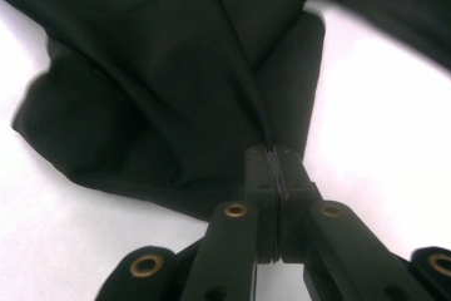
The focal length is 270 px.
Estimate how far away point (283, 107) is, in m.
0.12
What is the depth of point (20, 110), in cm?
9.5
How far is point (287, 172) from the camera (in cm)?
8.5
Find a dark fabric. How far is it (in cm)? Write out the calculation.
Position in the image: (176, 84)
Endpoints: (19, 109), (311, 109)
Size in pixels = 311 − 19 = 292 px
Real size ≈ 11.6 cm
Depth = focal length × real size / size in pixels = 270 × 11.6 / 292 = 10.7 cm
